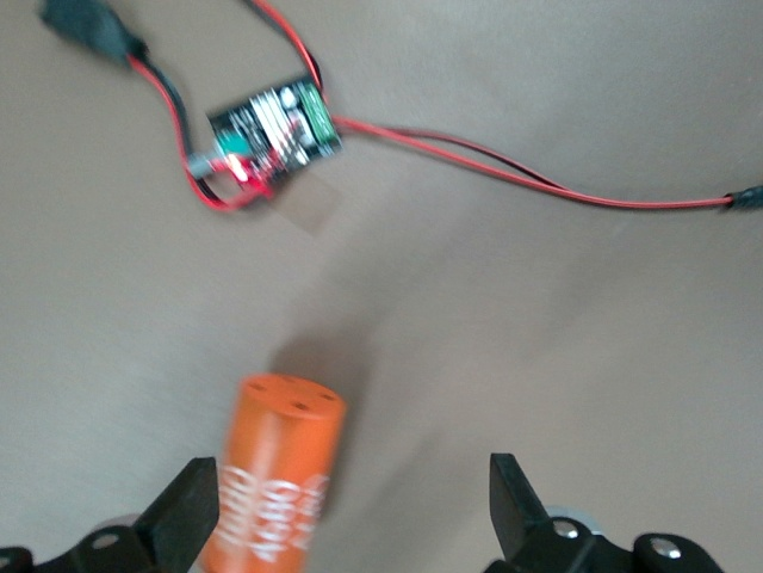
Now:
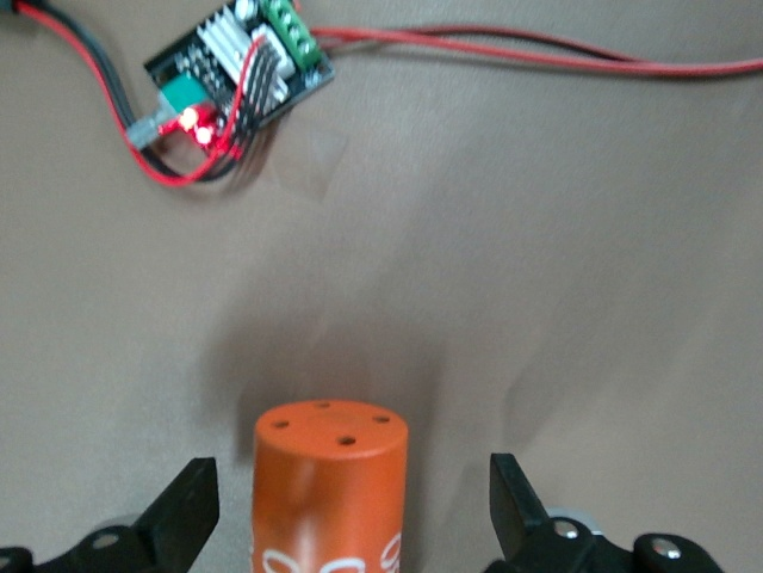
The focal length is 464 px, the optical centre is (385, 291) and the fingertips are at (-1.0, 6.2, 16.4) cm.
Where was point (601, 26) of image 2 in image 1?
[536, 154]
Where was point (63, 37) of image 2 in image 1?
[154, 84]
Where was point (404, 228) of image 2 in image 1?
[370, 266]
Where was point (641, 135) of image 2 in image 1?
[549, 234]
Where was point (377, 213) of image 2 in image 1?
[352, 252]
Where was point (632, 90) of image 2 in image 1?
[548, 202]
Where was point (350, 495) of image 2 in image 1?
[296, 441]
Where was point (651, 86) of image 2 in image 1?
[563, 203]
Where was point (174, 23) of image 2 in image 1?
[235, 90]
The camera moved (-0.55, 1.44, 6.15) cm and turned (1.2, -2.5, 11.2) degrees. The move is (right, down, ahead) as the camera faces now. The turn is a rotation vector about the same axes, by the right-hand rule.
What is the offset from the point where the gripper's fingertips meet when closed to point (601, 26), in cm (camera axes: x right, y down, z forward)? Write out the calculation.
In image 1: (536, 154)
Lens distortion: small
With the camera's turn undone = (536, 154) rotated by (-1.2, 2.5, -11.2) degrees = (529, 134)
Disparity in y = 134 − 26 = 108 px
Pixels from centre = 134 − 291 = -157 px
Depth = (focal length × move down − pixels from centre × move ahead) ÷ disparity = (464 × 1.44 − (-157) × 6.15) ÷ 108 = (668.16 − (-965.55)) ÷ 108 = 1633.71 ÷ 108 = 15.1 cm
Right of the camera = (x − centre x) × depth ÷ focal length = (601 − 385) × 15.1 ÷ 464 = 7.0 cm
Down from the camera = (y − centre y) × depth ÷ focal length = (26 − 291) × 15.1 ÷ 464 = -8.6 cm
Offset = (right, down, depth) − fingertips = (7.0, -8.6, 15.1) − (-1.0, 6.2, 16.4) = (8.0, -14.8, -1.3) cm
Between the fingers? no
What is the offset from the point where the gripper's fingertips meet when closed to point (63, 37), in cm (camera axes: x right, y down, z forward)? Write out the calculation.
In image 1: (154, 84)
Lens distortion: small
With the camera's turn undone = (154, 84) rotated by (-1.2, 2.5, -11.2) degrees = (147, 145)
Disparity in y = 145 − 37 = 108 px
Pixels from centre = 145 − 291 = -146 px
Depth = (focal length × move down − pixels from centre × move ahead) ÷ disparity = (464 × 1.44 − (-146) × 6.15) ÷ 108 = (668.16 − (-897.9)) ÷ 108 = 1566.06 ÷ 108 = 14.5 cm
Right of the camera ≈ -10.2 cm
Down from the camera ≈ -8.0 cm
Offset = (right, down, depth) − fingertips = (-10.2, -8.0, 14.5) − (-1.0, 6.2, 16.4) = (-9.2, -14.2, -1.9) cm
Between the fingers? no
